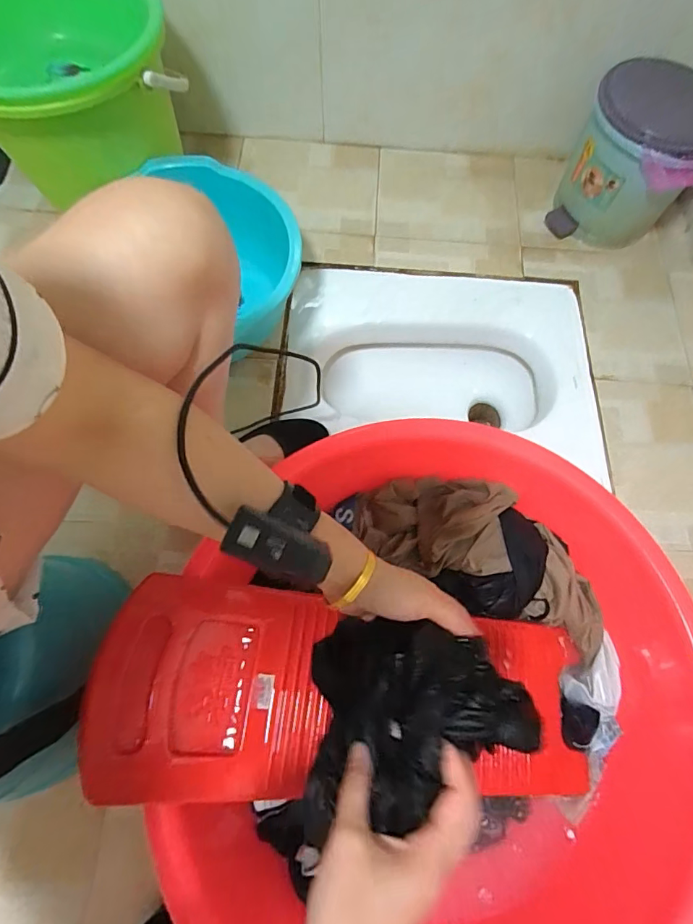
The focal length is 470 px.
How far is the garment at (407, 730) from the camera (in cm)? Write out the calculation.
Opposite edges: (320, 743), (542, 742)
Real size ≈ 16.6 cm
Size in pixels = √((542 − 320)² + (743 − 742)²) = 222 px
Distance from the camera = focal length × real size ÷ size in pixels = 470 × 16.6 ÷ 222 = 35.1 cm
